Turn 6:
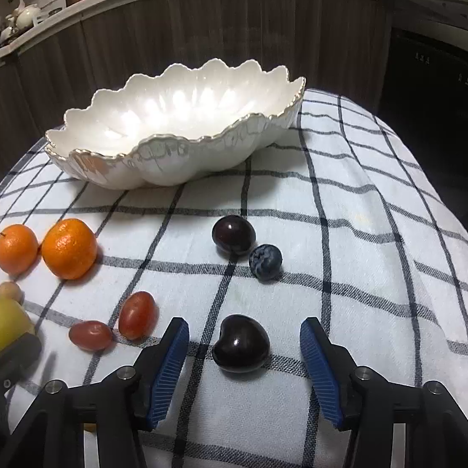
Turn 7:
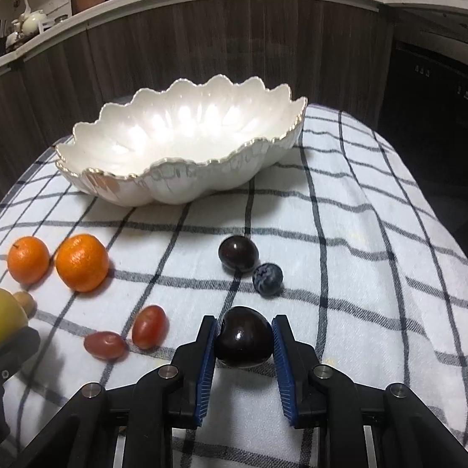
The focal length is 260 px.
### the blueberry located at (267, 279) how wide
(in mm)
20 millimetres.

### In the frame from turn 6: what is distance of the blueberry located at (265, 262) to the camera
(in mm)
151 millimetres.

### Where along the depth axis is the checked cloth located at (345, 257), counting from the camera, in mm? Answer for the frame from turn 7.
184 millimetres.

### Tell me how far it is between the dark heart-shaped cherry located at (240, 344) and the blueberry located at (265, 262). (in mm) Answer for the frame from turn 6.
54 millimetres.

